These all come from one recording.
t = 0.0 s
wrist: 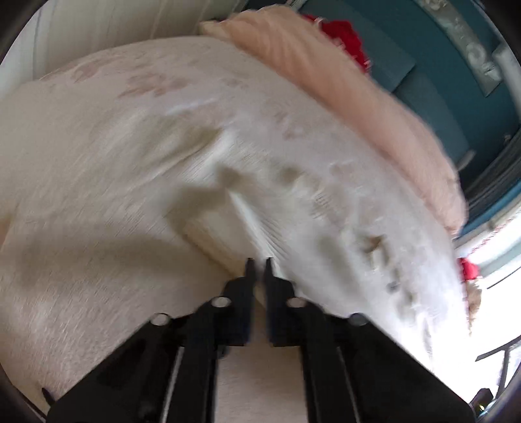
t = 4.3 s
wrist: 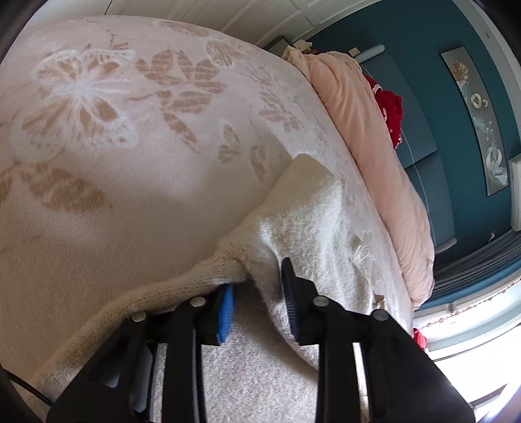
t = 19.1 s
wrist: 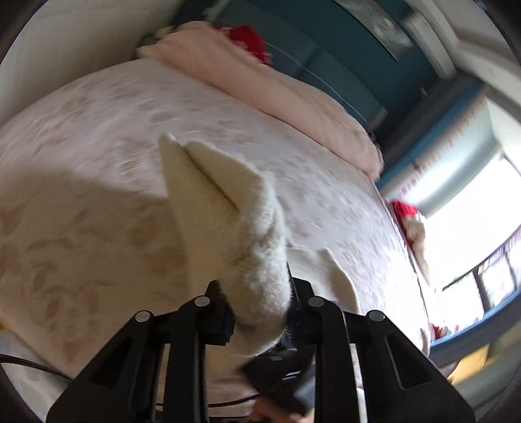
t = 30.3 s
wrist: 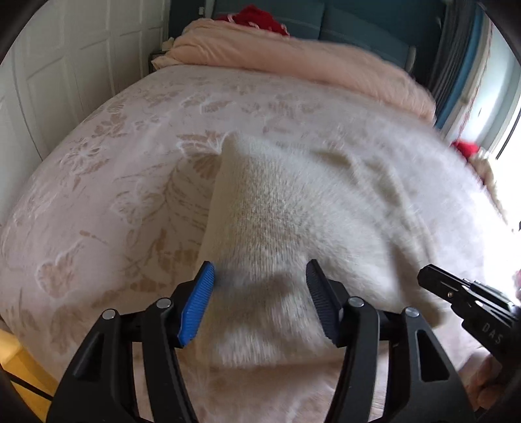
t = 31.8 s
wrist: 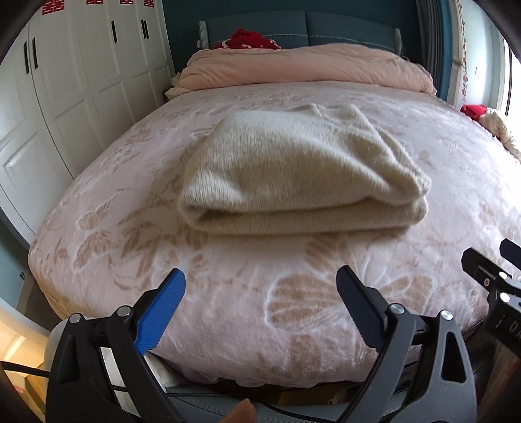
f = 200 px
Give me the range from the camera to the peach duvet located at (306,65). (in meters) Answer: 0.801 m.
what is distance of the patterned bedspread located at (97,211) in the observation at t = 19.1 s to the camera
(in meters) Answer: 0.223 m.
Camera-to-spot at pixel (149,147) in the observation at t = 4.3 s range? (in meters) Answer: 0.108 m.
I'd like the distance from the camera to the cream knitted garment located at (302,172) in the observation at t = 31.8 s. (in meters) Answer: 0.160 m.
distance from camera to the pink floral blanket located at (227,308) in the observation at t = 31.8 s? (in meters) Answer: 0.149 m.
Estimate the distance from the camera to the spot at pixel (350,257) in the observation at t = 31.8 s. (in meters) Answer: 0.168 m.
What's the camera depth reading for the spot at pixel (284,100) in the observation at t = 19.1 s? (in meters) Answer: 0.907 m.
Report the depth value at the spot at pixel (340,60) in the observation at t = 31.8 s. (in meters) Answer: 0.807 m.
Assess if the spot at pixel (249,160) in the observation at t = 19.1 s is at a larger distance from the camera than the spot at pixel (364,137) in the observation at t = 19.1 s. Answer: No.
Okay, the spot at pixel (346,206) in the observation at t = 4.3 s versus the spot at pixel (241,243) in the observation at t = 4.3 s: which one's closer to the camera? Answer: The spot at pixel (241,243) in the observation at t = 4.3 s.
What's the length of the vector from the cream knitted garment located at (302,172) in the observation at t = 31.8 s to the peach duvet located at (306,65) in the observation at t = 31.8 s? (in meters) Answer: 0.985 m.
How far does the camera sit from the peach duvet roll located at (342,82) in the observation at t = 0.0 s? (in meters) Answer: 0.474 m.
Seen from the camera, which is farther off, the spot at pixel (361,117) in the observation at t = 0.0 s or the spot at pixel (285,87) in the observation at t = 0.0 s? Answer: The spot at pixel (361,117) in the observation at t = 0.0 s.
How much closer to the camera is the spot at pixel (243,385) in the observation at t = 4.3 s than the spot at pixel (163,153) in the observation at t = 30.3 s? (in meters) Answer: 0.189 m.
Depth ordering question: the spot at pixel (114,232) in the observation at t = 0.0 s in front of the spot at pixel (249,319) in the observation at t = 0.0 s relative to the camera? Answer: No.
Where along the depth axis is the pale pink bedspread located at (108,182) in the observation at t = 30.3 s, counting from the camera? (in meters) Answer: 0.233 m.
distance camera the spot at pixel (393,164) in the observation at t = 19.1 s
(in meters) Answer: 1.722 m.
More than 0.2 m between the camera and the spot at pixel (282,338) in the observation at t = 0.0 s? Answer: No.
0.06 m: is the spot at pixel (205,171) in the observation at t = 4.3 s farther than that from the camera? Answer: Yes.
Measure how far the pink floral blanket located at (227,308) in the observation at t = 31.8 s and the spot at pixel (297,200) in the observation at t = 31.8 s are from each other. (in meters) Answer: 0.106 m.
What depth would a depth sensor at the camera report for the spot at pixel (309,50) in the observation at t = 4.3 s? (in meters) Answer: 1.145 m.
